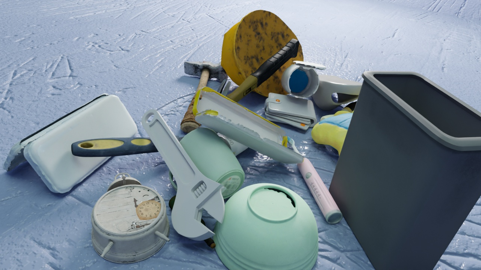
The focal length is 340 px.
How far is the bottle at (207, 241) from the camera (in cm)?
49.3
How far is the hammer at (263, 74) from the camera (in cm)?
76.1
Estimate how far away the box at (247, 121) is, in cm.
60.5
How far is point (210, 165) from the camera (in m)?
0.514
